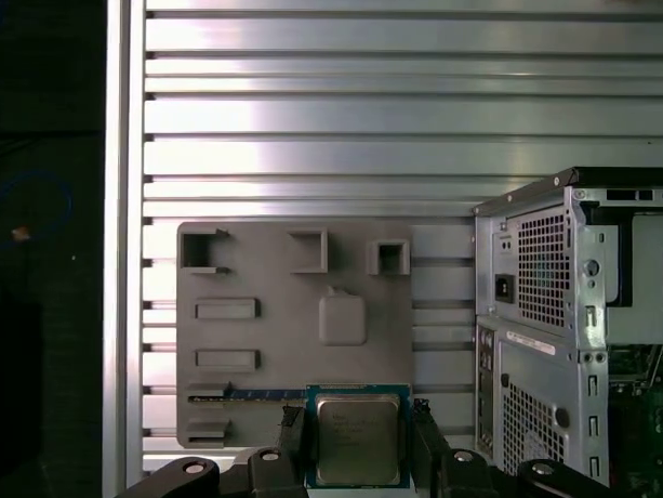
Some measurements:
Point to the cpu, then give the depth in mm. Don't guess: give 'can't see it' if it isn't shown.
column 357, row 437, 147 mm
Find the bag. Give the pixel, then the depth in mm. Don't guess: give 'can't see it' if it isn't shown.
can't see it
How far away does the surface at column 463, row 145 sit from the point where this was shot?
411 mm
Depth reading at the surface at column 254, row 240?
399 mm
